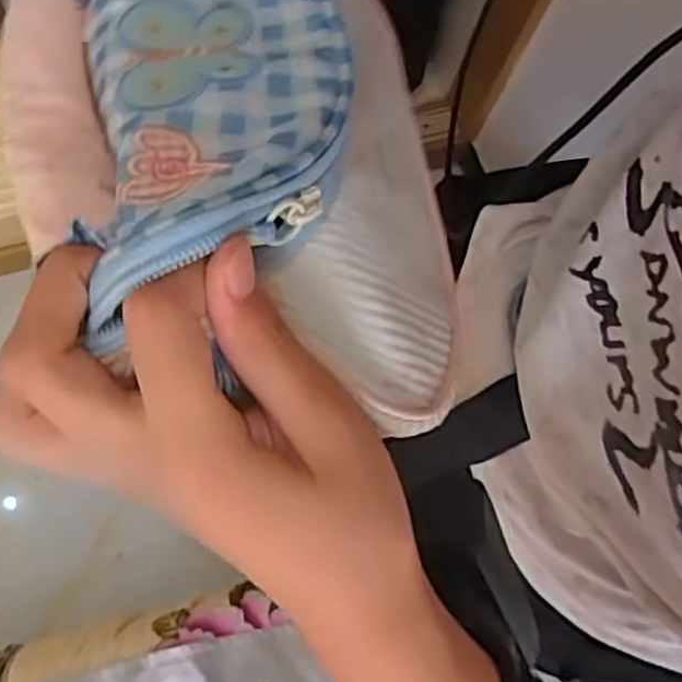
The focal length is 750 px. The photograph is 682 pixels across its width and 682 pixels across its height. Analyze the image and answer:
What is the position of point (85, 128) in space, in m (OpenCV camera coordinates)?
(-0.083, -0.069, 0.228)

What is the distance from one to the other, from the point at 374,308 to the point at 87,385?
8.0cm

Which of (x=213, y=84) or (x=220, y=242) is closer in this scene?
(x=220, y=242)

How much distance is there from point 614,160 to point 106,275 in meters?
0.29

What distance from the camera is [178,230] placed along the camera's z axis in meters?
0.17

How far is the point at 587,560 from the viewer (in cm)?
40.7

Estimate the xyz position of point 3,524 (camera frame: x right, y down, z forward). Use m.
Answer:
(-0.586, 0.304, 1.324)

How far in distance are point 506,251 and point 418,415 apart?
249 millimetres

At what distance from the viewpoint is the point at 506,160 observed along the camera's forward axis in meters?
1.20

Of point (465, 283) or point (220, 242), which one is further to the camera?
point (465, 283)

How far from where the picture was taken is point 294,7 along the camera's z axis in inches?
8.71

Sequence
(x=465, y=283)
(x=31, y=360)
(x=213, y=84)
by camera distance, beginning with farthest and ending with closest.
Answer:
(x=465, y=283) > (x=213, y=84) > (x=31, y=360)

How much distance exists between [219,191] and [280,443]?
0.06m

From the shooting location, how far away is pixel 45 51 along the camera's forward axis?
8.87 inches

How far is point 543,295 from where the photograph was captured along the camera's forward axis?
1.224 ft

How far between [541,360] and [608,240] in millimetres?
69

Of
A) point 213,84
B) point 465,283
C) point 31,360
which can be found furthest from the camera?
point 465,283

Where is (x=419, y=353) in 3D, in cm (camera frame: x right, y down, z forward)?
(2.0, 0.1, 22.0)

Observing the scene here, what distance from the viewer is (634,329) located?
308mm

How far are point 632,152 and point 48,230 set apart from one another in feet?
0.94

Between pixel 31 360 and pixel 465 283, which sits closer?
pixel 31 360

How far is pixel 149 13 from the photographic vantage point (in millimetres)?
221

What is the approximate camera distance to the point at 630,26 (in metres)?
1.09
